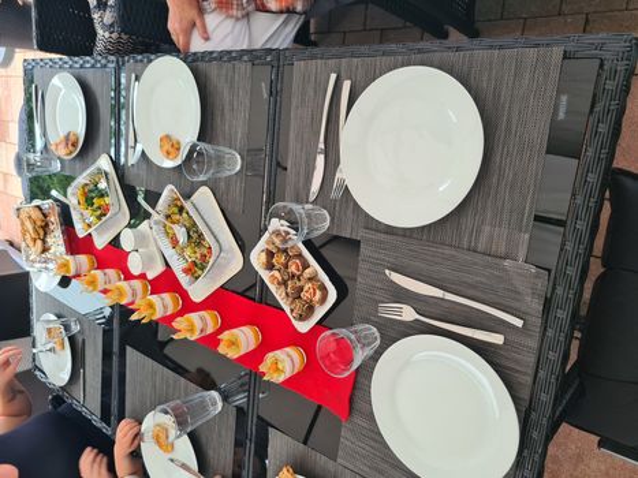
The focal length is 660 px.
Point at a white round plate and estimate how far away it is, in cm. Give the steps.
Position in the image: (411, 146)
Edge pixels: (391, 224), (433, 68)
Size in the image = √((433 − 391)² + (224 − 68)²) = 162 px
Real size ≈ 26.2 cm
Distance = focal length × real size / size in the image = 660 × 26.2 / 162 = 106.7 cm
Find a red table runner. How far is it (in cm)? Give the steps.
Position in the image: (234, 318)
Edge pixels: (67, 228), (351, 392)
Size in the image = √((351 − 67)² + (392 − 228)²) = 328 px
Real size ≈ 65.9 cm
Distance = focal length × real size / size in the image = 660 × 65.9 / 328 = 132.6 cm
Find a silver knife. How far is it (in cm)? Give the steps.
Position in the image: (450, 297)
Edge pixels: (385, 273), (522, 322)
Size in the image = √((522 − 385)² + (322 − 273)²) = 145 px
Real size ≈ 24.2 cm
Distance = focal length × real size / size in the image = 660 × 24.2 / 145 = 110.2 cm
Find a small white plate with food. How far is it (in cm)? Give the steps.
Position in the image: (167, 111)
Edge pixels: (164, 167), (170, 56)
Size in the image = √((170 − 164)² + (167 − 56)²) = 111 px
Real size ≈ 24.9 cm
Distance = focal length × real size / size in the image = 660 × 24.9 / 111 = 148.1 cm
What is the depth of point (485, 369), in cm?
100.6
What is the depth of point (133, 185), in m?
1.63
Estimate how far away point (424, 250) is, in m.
1.09
